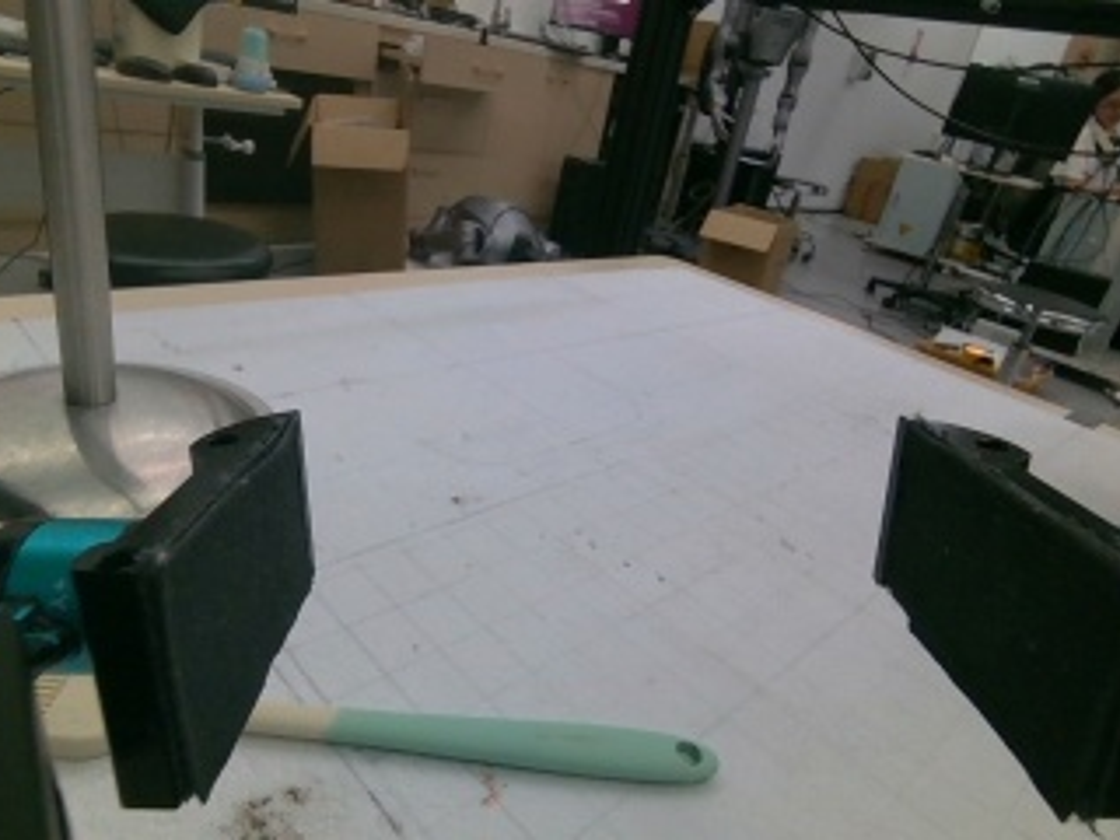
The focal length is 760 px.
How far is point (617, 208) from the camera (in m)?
1.587
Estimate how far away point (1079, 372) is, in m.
2.995
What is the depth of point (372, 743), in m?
0.206
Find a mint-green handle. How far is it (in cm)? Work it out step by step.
Pixel: (589, 750)
Endpoints: (335, 722), (714, 764)
Span in pixels = √((714 - 335)² + (764 - 722)²) = 381 px
True span ≈ 10.8 cm
Distance = focal length · true span / span in pixels = 760 · 10.8 / 381 = 21.5 cm
